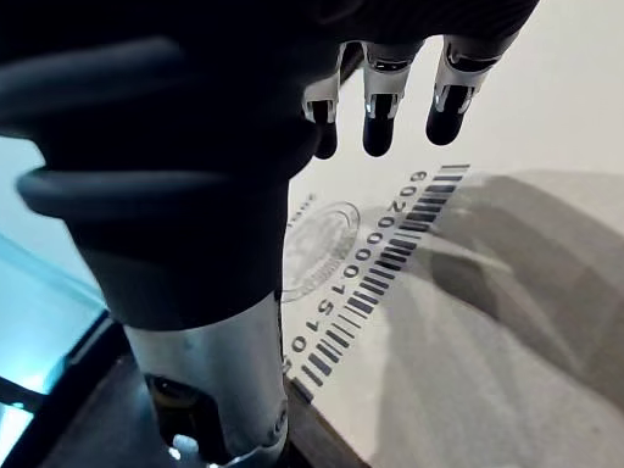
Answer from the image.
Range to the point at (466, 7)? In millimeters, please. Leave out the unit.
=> 74
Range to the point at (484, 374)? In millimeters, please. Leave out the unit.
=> 103
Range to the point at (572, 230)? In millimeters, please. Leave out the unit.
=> 105
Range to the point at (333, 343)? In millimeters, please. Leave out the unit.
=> 154
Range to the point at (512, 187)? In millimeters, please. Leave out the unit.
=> 132
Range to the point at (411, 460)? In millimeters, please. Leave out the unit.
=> 105
